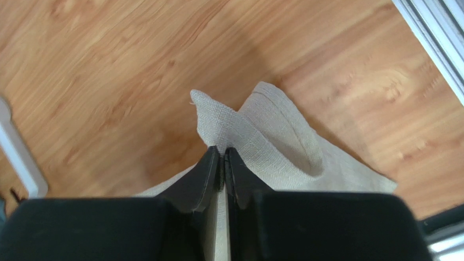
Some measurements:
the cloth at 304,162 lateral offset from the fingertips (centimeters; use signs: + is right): +10.8
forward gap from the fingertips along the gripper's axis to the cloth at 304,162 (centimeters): 8.7
